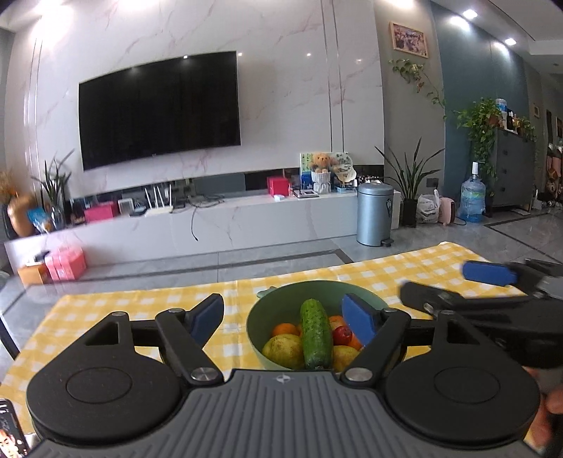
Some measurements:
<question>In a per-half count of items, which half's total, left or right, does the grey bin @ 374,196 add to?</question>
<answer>right</answer>
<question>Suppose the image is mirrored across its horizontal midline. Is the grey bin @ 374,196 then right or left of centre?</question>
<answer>right</answer>
